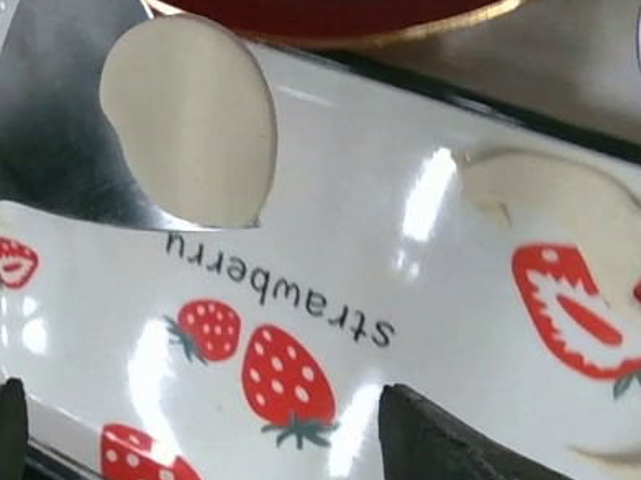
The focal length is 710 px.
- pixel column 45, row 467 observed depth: 43 centimetres
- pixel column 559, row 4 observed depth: 23 centimetres
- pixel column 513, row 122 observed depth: 23 centimetres
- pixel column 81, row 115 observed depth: 18 centimetres
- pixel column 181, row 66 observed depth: 16 centimetres
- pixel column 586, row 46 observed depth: 23 centimetres
